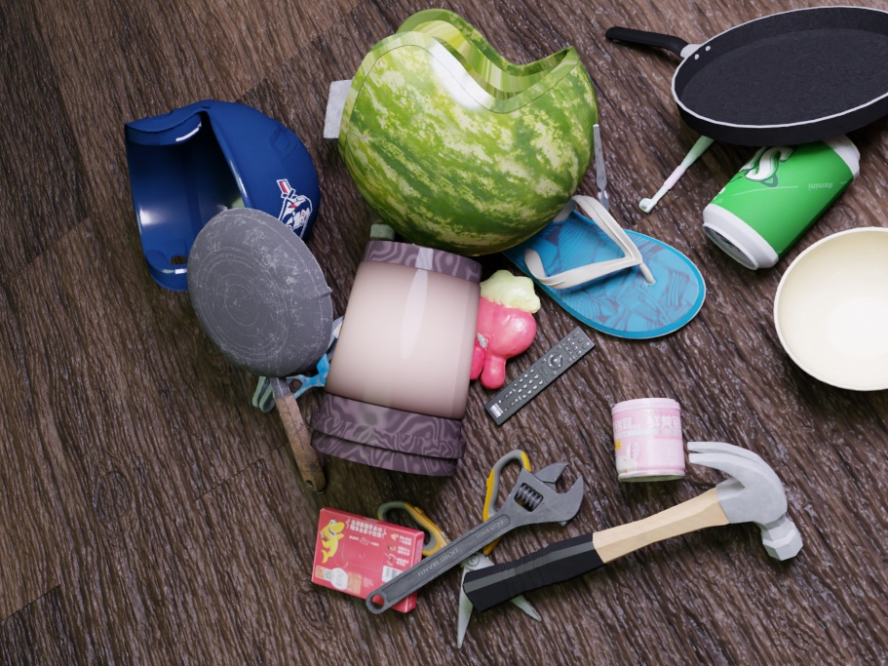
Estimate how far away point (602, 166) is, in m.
0.915
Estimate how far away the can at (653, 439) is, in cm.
89.5
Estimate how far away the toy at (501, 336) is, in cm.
100.5
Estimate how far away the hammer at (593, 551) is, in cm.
87.7
